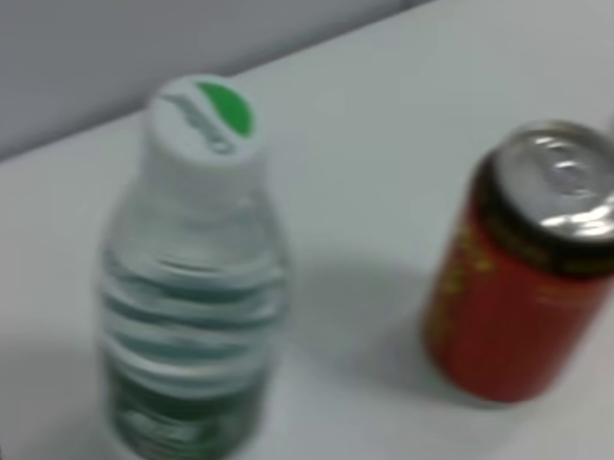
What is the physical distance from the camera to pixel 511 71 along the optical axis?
21.41 inches

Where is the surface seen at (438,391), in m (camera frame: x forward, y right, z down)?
(0.422, 0.054, 0.066)

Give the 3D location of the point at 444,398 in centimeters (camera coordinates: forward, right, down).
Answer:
(42.0, 5.6, 6.9)

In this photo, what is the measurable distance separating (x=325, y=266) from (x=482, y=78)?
154mm

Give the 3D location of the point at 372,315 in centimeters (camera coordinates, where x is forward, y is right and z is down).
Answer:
(43.9, 2.8, 3.7)

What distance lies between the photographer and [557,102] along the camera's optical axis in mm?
535

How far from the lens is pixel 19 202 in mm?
456

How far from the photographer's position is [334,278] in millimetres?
449

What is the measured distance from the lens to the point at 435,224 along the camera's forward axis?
475 millimetres

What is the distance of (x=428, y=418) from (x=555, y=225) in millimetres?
115

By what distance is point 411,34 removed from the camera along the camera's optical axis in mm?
555

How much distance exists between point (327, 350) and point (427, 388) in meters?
0.044

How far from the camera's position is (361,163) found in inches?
19.36

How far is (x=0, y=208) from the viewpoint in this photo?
17.81 inches

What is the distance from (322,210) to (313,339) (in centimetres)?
6.9

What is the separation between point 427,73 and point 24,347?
0.250 metres

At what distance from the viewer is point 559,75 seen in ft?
1.797

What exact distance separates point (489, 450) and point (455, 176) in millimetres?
142
